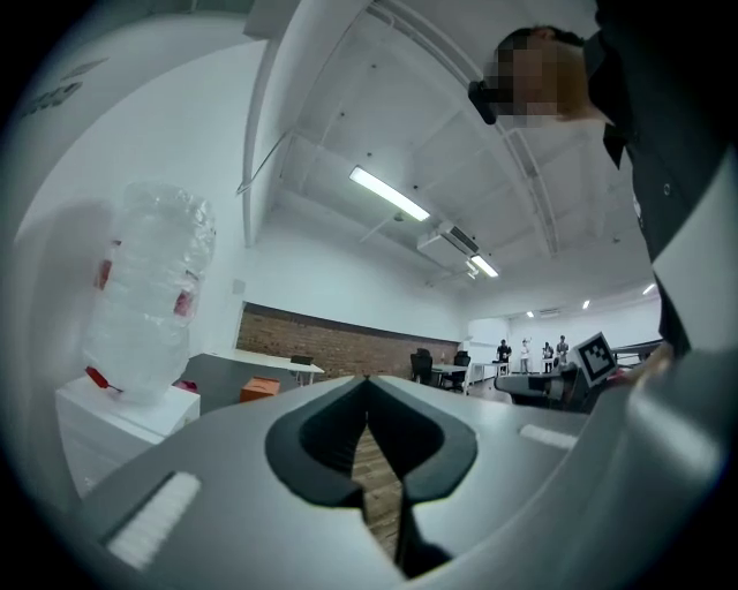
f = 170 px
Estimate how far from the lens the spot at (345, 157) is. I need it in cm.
174.0 cm
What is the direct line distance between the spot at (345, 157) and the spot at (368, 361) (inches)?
119.2 in
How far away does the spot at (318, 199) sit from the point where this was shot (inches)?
94.3 in
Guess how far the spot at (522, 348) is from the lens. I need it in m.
4.458 m
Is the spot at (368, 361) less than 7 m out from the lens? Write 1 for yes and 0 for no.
1
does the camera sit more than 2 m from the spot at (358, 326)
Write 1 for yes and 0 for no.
1
